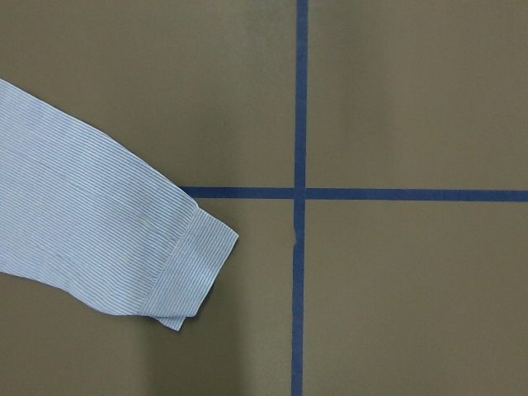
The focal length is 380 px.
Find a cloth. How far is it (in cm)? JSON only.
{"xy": [96, 227], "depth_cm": 33.5}
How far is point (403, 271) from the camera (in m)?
0.329
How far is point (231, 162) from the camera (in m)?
0.333
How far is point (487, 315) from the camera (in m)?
0.328
